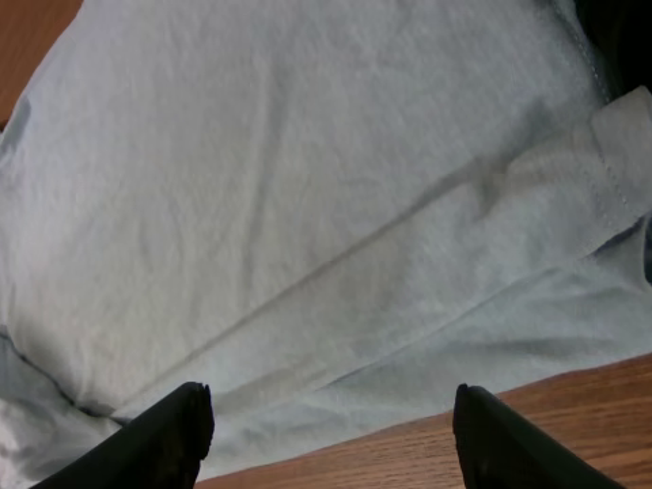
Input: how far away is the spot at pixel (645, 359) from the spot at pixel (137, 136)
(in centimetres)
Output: roughly 30 centimetres
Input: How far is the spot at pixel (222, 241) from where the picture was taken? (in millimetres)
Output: Depth: 262 millimetres.
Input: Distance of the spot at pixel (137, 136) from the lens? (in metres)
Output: The spot at pixel (137, 136) sits about 0.29 metres away.
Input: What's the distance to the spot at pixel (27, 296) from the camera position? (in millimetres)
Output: About 403 millimetres.
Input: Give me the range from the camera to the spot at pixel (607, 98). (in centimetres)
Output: Close to 15 centimetres.
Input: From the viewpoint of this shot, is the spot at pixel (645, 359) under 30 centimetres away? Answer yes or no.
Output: Yes
